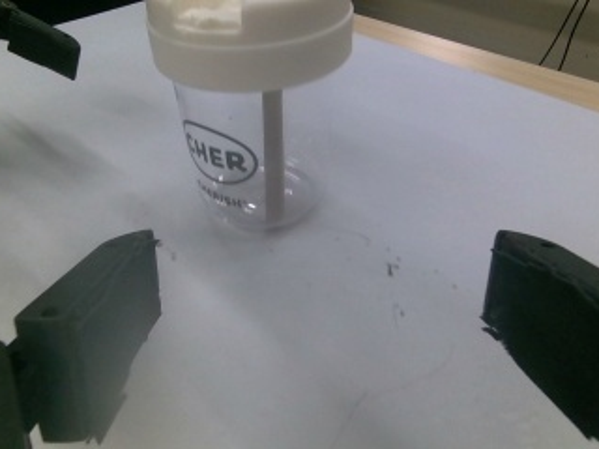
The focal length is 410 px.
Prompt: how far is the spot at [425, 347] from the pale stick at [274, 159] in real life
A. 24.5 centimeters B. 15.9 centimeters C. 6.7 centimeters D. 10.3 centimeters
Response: D.

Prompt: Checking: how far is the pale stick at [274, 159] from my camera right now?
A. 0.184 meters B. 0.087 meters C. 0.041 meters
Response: A.

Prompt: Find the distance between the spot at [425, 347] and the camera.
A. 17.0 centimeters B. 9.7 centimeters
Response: A.

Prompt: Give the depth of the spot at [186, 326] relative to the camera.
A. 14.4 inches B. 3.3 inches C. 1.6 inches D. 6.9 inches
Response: D.

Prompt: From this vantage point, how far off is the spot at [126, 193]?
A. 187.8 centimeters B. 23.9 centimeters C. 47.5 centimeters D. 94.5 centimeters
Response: B.

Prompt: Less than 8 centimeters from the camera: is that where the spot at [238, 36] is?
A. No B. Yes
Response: A.

